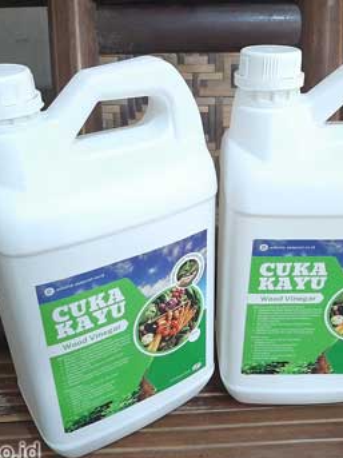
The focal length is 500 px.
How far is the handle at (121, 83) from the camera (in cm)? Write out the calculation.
Edges: (42, 112), (196, 103)
Real size ≈ 11.3 cm
Size in pixels = √((196 − 42)² + (112 − 103)²) = 154 px
Depth = focal length × real size ÷ size in pixels = 500 × 11.3 ÷ 154 = 36.7 cm
